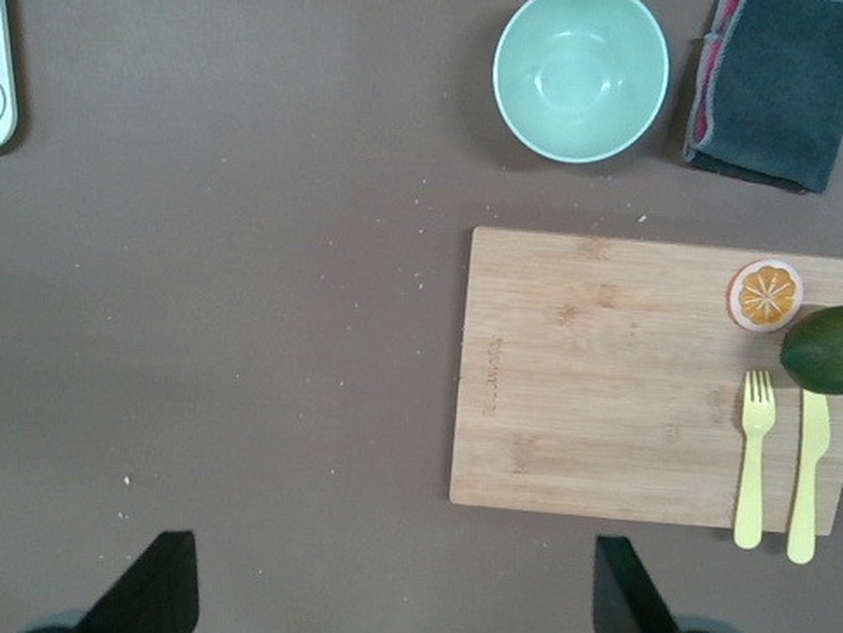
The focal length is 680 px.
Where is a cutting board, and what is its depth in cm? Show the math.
Location: (606, 356)
Endpoints: (658, 521), (682, 244)
Apparent size = √((682 - 658)² + (521 - 244)²) = 278 px
Real size ≈ 23.6 cm
Depth = focal length · real size / apparent size = 680 · 23.6 / 278 = 57.7 cm
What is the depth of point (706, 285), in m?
0.524
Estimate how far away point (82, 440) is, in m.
0.596
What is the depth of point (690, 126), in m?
0.492
